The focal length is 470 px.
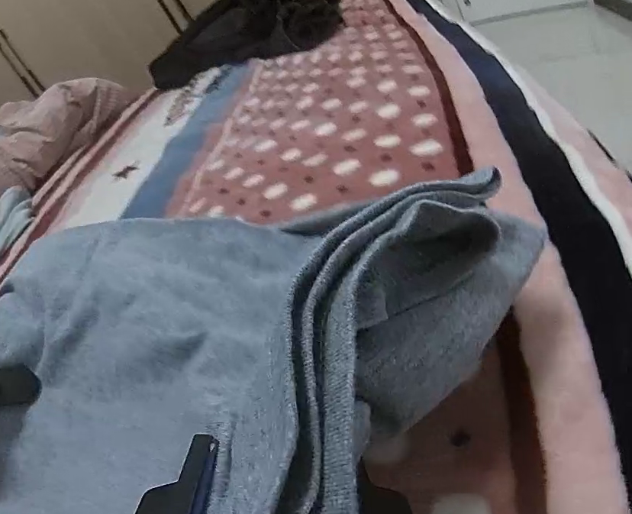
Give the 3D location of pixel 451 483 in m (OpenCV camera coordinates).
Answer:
(0.047, 0.073, 0.138)

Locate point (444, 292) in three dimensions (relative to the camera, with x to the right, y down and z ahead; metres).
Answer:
(0.038, 0.009, 0.134)

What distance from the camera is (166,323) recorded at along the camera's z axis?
17.9cm

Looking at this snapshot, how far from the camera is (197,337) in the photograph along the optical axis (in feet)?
0.552

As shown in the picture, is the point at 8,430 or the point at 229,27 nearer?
the point at 8,430

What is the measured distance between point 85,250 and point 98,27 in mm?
1997

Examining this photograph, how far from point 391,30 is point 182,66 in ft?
1.861

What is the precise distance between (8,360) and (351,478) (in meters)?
0.196

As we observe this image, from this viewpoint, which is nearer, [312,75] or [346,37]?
[312,75]

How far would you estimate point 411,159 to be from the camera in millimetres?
307

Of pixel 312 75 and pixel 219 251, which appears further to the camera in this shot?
pixel 312 75

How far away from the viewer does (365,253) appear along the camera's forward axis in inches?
4.60

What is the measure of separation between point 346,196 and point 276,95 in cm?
32.9

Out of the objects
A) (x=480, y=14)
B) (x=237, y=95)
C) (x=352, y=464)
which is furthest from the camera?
(x=480, y=14)

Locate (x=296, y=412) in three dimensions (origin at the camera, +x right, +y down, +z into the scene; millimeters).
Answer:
(-4, 31, 91)

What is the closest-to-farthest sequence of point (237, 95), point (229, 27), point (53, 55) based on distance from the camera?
point (237, 95), point (229, 27), point (53, 55)

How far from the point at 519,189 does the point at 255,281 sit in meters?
0.157

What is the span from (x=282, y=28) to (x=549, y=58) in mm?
1406

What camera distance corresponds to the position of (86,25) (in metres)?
1.732

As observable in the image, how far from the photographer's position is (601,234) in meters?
0.201

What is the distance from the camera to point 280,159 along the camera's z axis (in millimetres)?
401

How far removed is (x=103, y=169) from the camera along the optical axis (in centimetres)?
70.7

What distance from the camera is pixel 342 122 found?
0.408m
